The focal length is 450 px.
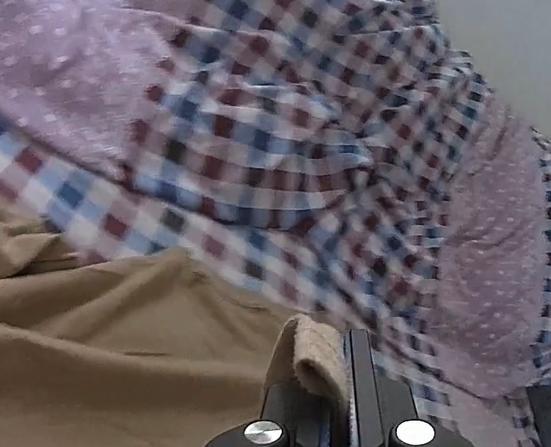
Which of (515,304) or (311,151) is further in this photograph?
(515,304)

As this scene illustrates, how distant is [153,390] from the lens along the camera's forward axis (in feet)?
0.952

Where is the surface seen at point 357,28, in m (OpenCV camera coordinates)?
(0.118, -0.297, 0.635)

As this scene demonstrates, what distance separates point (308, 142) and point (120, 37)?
0.905ft

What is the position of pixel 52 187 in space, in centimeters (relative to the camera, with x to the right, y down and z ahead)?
(-19.5, -3.1, 36.1)

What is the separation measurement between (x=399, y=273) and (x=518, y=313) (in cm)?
26.1

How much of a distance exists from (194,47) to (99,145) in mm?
177

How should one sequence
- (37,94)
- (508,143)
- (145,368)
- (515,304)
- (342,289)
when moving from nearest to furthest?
(145,368), (37,94), (342,289), (515,304), (508,143)

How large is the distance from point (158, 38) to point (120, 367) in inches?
14.56

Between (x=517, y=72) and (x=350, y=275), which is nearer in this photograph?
(x=350, y=275)

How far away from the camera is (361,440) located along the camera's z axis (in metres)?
0.078

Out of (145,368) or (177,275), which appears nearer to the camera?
(145,368)

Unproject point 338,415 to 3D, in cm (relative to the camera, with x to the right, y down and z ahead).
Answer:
(1.3, 4.3, 9.3)

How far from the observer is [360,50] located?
65.5 cm

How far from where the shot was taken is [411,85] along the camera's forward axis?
72.0 cm

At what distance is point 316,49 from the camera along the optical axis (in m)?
0.615

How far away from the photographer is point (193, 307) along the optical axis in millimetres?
381

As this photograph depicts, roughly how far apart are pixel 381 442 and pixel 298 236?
0.500 m

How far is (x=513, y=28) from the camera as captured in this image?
1016mm

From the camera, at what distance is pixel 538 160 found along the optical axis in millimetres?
810

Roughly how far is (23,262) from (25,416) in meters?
0.098

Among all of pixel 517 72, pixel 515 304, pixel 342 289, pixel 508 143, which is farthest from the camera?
pixel 517 72

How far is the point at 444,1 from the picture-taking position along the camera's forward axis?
988 millimetres
